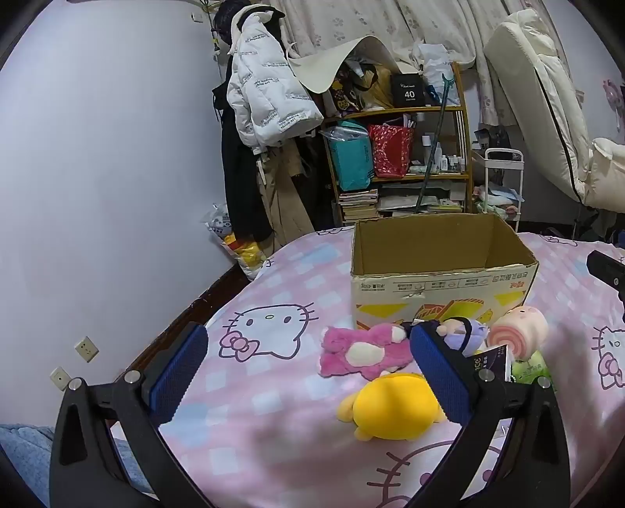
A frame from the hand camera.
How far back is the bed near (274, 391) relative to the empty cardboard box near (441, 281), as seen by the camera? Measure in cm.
3.9 cm
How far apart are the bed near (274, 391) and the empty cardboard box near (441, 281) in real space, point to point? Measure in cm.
23.5 cm
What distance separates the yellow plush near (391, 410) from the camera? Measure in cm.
18.5 cm
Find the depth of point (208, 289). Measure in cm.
121.8 cm
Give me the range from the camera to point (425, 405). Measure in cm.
17.7 cm
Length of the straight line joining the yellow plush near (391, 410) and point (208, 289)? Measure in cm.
120.7 cm
